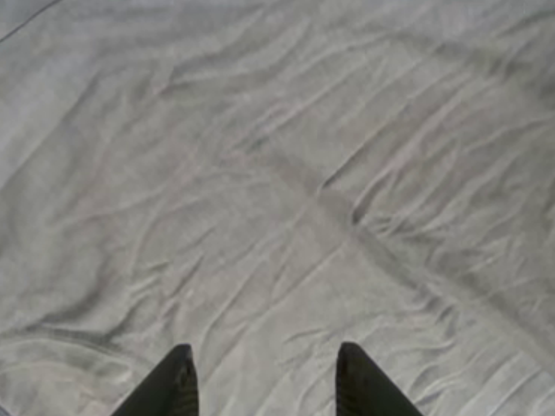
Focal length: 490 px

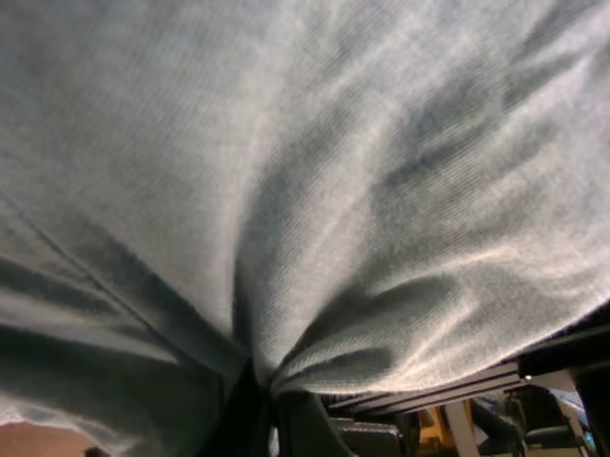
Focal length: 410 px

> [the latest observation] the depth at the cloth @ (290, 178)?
about 7.4 centimetres
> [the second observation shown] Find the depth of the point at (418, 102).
about 6.8 centimetres
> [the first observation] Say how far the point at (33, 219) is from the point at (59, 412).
about 9.9 centimetres
